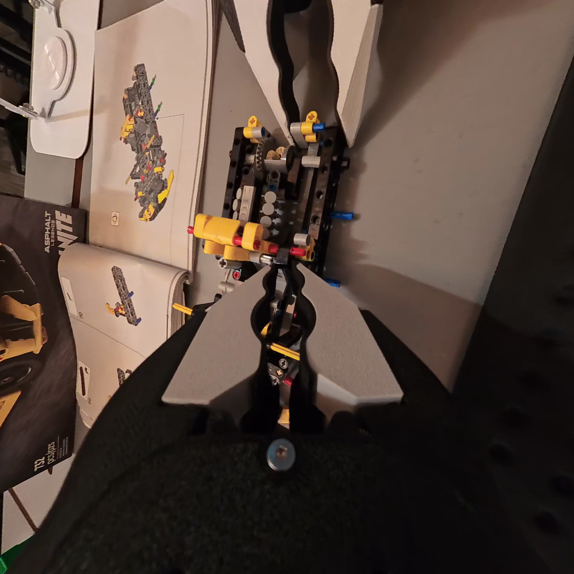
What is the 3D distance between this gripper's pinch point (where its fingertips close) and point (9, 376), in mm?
388

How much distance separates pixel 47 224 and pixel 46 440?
30.5 centimetres

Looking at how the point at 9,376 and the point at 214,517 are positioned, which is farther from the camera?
the point at 9,376

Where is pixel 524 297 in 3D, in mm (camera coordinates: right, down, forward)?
(120, 5, 122)

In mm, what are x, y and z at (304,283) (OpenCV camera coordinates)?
(8, -2, 113)

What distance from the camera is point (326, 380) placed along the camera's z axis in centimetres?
6.9

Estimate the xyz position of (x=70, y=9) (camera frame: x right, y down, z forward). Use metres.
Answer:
(-0.277, -0.354, 0.307)

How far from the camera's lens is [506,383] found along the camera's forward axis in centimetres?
12.5

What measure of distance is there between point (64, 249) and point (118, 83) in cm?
21.0

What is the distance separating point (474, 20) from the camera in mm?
137

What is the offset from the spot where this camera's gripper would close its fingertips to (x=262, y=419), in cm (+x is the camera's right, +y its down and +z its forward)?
(-2.0, 11.9, 3.8)

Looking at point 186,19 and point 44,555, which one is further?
point 186,19

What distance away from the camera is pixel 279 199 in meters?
0.176

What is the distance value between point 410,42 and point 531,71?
0.229 feet

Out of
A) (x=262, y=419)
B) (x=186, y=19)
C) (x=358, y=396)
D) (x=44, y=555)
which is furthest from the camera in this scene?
(x=186, y=19)

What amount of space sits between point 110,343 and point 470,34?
1.408ft

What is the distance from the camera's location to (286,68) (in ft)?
0.487

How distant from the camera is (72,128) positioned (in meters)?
0.324

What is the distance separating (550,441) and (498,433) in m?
0.019

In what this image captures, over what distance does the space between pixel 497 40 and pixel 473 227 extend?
0.335 feet

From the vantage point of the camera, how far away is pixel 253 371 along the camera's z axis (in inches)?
2.80

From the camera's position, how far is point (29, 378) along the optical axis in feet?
1.023

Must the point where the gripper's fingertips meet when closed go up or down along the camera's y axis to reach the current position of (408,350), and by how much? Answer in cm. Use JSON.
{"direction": "down", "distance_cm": 3.5}

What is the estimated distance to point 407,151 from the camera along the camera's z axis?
15.6 centimetres

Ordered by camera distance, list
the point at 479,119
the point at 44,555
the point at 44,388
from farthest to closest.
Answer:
1. the point at 44,388
2. the point at 479,119
3. the point at 44,555

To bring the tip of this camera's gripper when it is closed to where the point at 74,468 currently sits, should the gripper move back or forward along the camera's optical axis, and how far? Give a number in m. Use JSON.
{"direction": "back", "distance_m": 0.102}

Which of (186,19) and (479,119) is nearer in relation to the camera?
(479,119)
